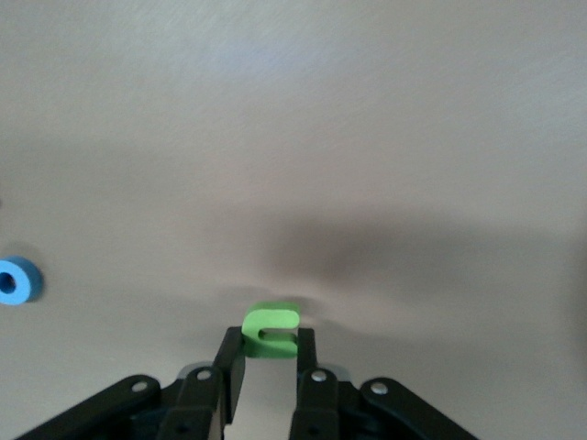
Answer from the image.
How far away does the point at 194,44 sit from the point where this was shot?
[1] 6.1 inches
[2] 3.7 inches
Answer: 1
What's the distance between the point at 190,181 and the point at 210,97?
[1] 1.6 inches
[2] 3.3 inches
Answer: 1
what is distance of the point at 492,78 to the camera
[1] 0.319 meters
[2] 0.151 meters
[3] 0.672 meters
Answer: 2
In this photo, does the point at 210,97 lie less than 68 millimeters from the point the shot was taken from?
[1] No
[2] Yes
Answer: 1
